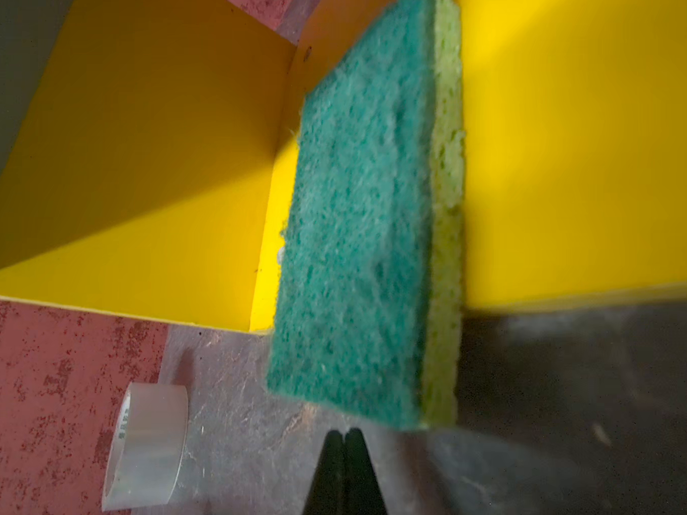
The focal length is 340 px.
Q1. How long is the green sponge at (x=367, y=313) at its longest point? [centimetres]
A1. 11.2 centimetres

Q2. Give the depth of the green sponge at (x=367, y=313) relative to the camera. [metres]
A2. 0.086 metres

